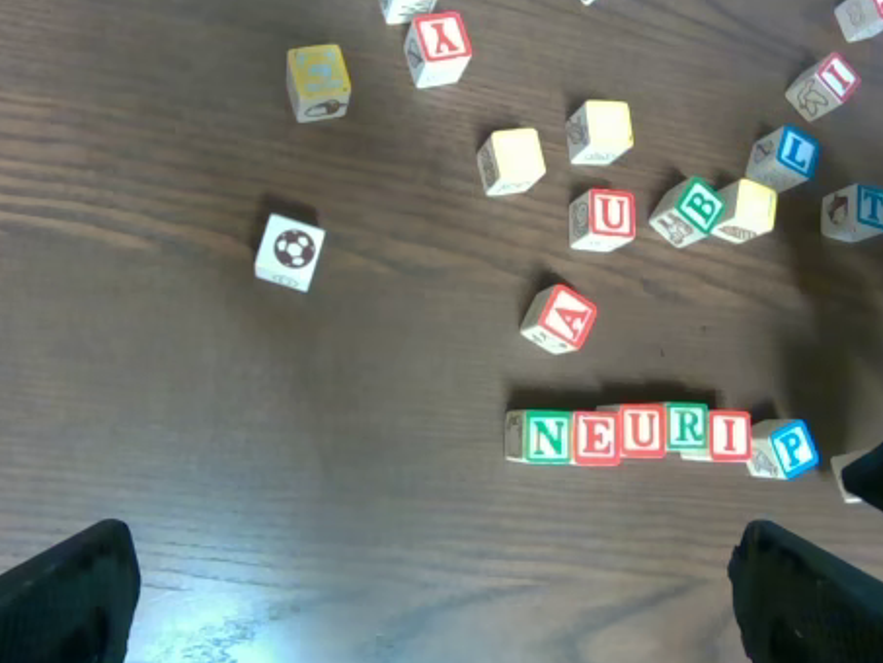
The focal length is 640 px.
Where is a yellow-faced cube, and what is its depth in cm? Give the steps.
Position in the image: (509, 156)
Endpoints: (480, 166), (542, 156)
Size in pixels = √((542 − 480)² + (166 − 156)²) = 63 px
Real size ≈ 3.7 cm
Distance = focal length × real size ÷ size in pixels = 640 × 3.7 ÷ 63 = 37.6 cm
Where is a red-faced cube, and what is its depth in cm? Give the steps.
Position in the image: (605, 207)
Endpoints: (570, 220), (634, 220)
Size in pixels = 634 − 570 = 64 px
Real size ≈ 3.9 cm
Distance = focal length × real size ÷ size in pixels = 640 × 3.9 ÷ 64 = 39.0 cm
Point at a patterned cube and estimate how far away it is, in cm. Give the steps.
Position in the image: (856, 219)
Endpoints: (856, 184), (856, 240)
Size in pixels = 240 − 184 = 56 px
Real size ≈ 4.1 cm
Distance = focal length × real size ÷ size in pixels = 640 × 4.1 ÷ 56 = 46.9 cm
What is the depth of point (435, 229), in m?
0.39
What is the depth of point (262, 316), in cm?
35.6
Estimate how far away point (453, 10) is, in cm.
41.5
